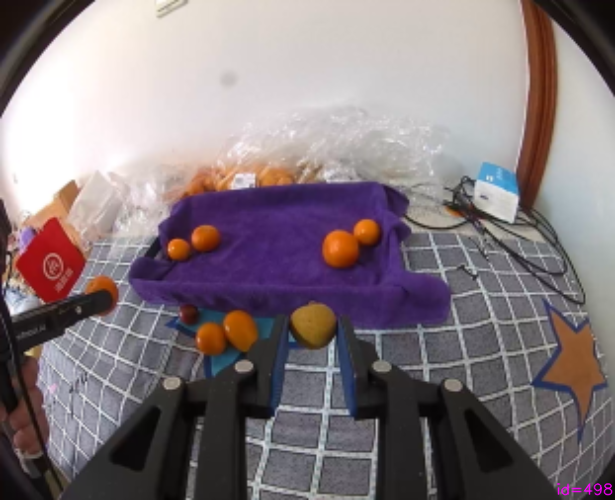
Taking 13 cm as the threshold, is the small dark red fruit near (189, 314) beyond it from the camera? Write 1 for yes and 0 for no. 1
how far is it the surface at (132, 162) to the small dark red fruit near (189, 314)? ~60.6 cm
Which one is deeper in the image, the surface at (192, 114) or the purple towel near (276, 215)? the surface at (192, 114)
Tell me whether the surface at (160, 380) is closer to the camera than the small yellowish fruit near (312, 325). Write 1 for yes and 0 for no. 0
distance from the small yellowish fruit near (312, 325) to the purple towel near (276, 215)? ~27.6 cm
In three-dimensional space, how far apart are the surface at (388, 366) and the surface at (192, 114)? ~59.6 cm
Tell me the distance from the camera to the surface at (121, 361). ~19.4 cm
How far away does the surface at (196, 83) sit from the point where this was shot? ~36.9 cm
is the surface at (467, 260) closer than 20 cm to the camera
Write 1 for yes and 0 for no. 0
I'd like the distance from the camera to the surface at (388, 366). ~7.6 cm
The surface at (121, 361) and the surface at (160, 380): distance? ~7.3 cm
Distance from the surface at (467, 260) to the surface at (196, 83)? ~61.4 cm
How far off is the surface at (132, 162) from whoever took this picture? ~51.0 cm
